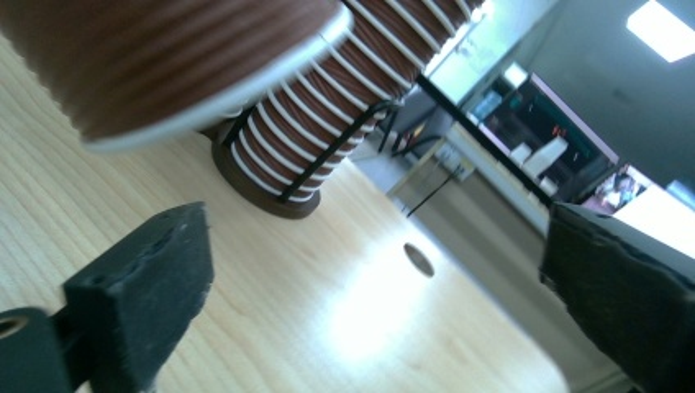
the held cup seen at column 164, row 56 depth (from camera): 7.3 cm
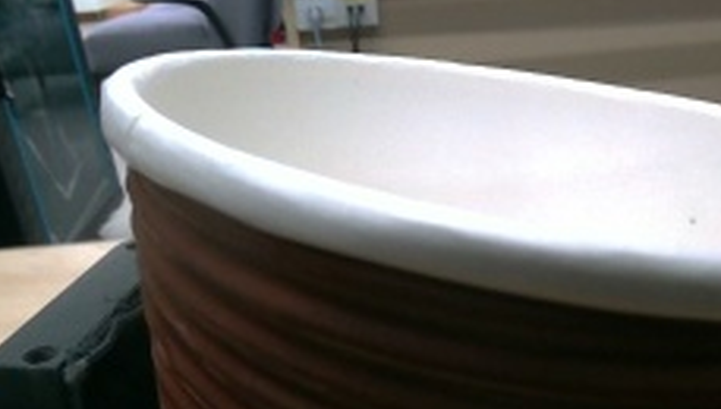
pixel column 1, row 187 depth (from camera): 149.2 cm
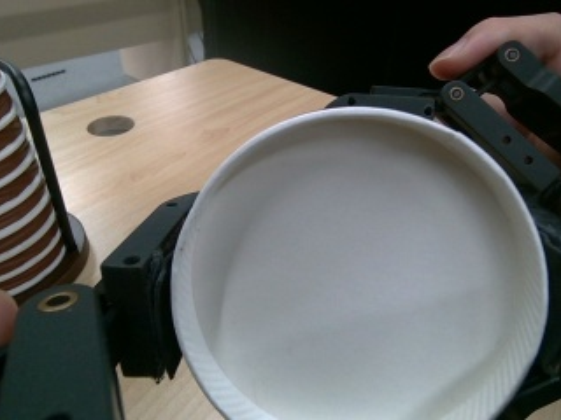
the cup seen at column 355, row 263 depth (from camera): 8.2 cm
